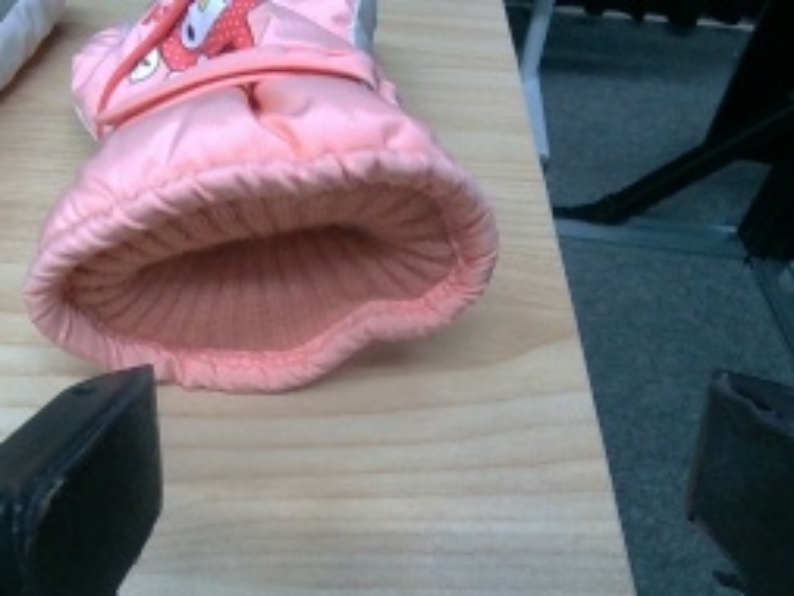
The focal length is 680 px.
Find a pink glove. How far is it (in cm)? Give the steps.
Position in the image: (271, 227)
Edge pixels: (64, 196), (481, 196)
Apparent size = 481 - 64 = 417 px
Physical size ~ 8.1 cm
Depth = focal length * physical size / apparent size = 680 * 8.1 / 417 = 13.2 cm
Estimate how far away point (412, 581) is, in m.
0.136
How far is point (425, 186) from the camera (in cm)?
12.6
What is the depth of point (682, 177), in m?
1.143
